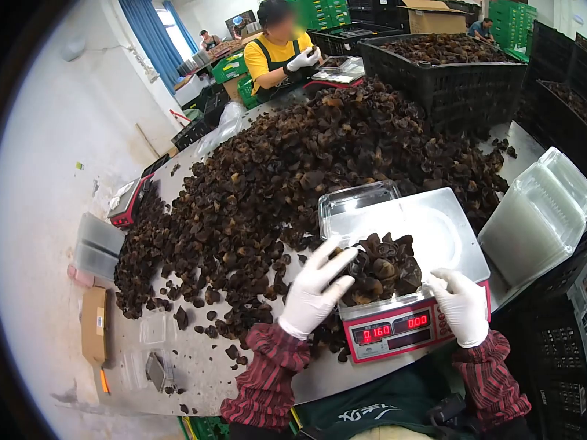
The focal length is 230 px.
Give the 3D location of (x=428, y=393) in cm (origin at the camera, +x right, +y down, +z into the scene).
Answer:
(26.3, 36.5, 30.0)

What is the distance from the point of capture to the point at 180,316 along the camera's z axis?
58.7cm

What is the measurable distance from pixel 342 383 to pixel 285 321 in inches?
10.12

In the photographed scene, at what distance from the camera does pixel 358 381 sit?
0.38 metres

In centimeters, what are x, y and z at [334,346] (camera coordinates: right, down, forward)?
(7.8, 26.9, 42.1)

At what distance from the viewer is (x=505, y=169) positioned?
46.2cm

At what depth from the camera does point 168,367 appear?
52.6cm

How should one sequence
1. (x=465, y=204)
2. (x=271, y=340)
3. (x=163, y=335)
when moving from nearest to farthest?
(x=271, y=340) → (x=465, y=204) → (x=163, y=335)

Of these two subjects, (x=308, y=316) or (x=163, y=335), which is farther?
(x=163, y=335)

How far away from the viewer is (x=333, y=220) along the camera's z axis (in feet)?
1.54

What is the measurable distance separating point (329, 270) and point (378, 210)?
19.9cm

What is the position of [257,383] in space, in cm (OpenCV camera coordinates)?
(-6.7, 24.2, 27.3)

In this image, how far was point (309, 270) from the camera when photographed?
0.31 m

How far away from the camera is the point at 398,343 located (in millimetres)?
348

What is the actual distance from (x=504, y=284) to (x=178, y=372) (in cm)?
95.9

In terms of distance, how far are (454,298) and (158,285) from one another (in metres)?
0.94

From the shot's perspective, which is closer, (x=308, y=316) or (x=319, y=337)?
(x=308, y=316)

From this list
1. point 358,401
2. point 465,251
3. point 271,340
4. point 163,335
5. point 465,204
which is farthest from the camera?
point 163,335

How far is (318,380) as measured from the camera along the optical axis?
1.346ft

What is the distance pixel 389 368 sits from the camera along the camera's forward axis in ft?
1.20

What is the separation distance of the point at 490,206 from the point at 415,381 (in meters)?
0.48

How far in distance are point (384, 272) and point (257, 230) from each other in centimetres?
39.5
